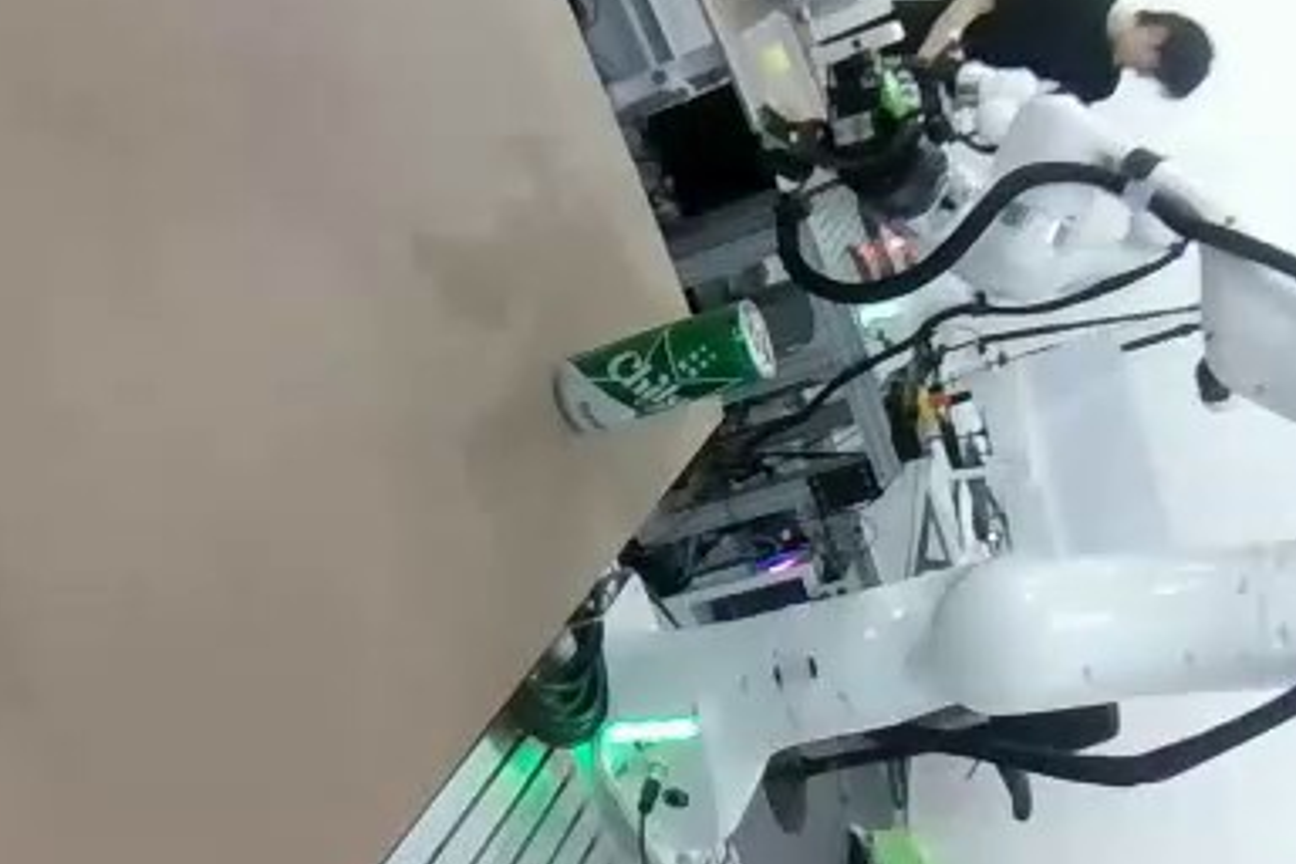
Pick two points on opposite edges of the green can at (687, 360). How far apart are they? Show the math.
Physical size: about 14.2 cm
Edges: (557, 401), (767, 335)
Apparent size = sqrt((767 - 557)^2 + (401 - 335)^2) = 220 px
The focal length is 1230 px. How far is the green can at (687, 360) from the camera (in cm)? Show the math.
Depth = focal length * physical size / apparent size = 1230 * 14.2 / 220 = 79.4 cm
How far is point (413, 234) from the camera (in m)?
0.67
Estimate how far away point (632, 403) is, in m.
0.77
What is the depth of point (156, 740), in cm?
42.3
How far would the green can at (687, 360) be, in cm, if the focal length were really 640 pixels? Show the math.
Depth = focal length * physical size / apparent size = 640 * 14.2 / 220 = 41.3 cm
